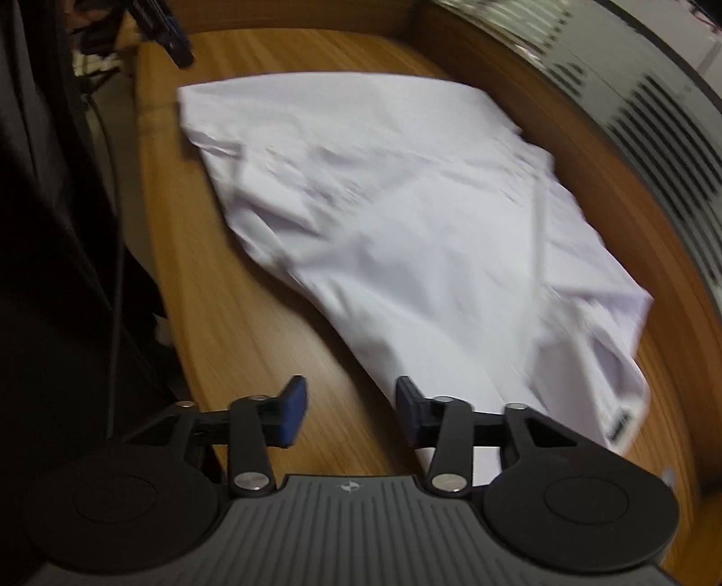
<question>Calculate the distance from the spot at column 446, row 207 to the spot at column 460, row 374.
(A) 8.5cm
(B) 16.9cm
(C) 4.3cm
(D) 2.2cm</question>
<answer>(B) 16.9cm</answer>
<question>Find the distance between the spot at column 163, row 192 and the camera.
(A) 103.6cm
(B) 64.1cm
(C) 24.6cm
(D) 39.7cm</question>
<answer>(C) 24.6cm</answer>
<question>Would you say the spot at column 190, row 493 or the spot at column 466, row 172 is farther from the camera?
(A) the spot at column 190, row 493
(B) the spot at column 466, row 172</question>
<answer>(B) the spot at column 466, row 172</answer>
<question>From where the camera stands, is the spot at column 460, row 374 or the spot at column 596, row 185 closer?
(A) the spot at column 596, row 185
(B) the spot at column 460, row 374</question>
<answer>(B) the spot at column 460, row 374</answer>
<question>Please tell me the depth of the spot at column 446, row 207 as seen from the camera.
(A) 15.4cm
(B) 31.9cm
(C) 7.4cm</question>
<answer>(B) 31.9cm</answer>
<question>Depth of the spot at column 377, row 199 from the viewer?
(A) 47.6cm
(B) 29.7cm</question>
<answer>(B) 29.7cm</answer>
